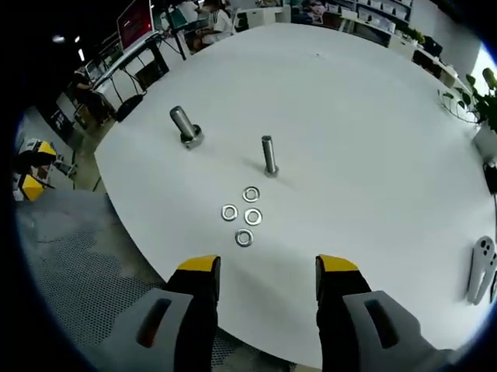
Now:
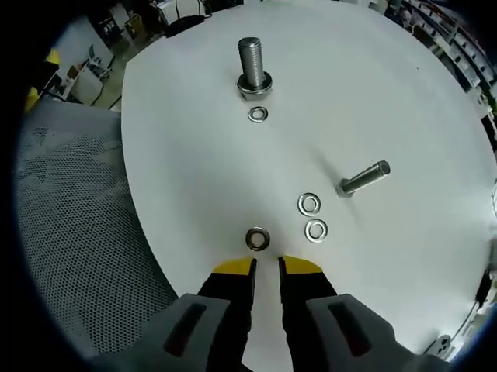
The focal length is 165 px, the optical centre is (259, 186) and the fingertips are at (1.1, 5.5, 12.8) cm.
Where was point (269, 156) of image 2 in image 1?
[214, 175]
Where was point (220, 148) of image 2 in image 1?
[182, 184]
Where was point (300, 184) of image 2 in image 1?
[240, 183]
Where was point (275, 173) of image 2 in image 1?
[221, 185]
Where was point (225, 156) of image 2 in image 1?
[187, 188]
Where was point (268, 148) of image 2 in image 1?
[211, 171]
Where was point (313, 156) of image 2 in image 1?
[242, 161]
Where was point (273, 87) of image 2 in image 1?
[203, 133]
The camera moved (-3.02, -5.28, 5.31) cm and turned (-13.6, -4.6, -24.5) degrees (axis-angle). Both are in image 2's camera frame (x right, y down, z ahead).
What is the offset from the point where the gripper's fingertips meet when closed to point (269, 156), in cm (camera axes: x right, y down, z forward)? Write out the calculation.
Match in image 1: (214, 175)
Lens distortion: small
Without the rotation = (214, 175) rotated by (13.6, 4.6, 24.5) degrees = (243, 120)
Shift in y = 120 - 156 = -36 px
Pixels from centre = 120 - 186 = -66 px
Depth = (focal length * move down - pixels from centre * move ahead) / shift = (165 * (-5.28) - (-66) * 5.31) / (-36) = (-871.2 - (-350.46)) / (-36) = -520.74 / (-36) = 14.5 cm
Right of the camera = (x - centre x) * depth / focal length = (269 - 259) * 14.5 / 165 = 0.9 cm
Down from the camera = (y - centre y) * depth / focal length = (156 - 186) * 14.5 / 165 = -2.6 cm
From the fingertips = (right, down, depth) - fingertips = (0.9, -2.6, 14.5) - (1.1, 5.5, 12.8) = (-0.2, -8.1, 1.7) cm
Would closing now pinch that exact spot? no
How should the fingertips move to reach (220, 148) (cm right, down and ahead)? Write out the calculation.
Match in image 1: (182, 184)
Lens distortion: small
Without the rotation = (182, 184) rotated by (13.6, 4.6, 24.5) degrees = (210, 116)
Shift in y = 116 - 148 = -32 px
Pixels from centre = 116 - 186 = -70 px
Depth = (focal length * move down - pixels from centre * move ahead) / shift = (165 * (-5.28) - (-70) * 5.31) / (-32) = (-871.2 - (-371.7)) / (-32) = -499.5 / (-32) = 15.6 cm
Right of the camera ≈ -3.9 cm
Down from the camera ≈ -3.7 cm
From the fingertips = (right, down, depth) - fingertips = (-3.9, -3.7, 15.6) - (1.1, 5.5, 12.8) = (-5.0, -9.2, 2.8) cm
Would closing now pinch that exact spot? no
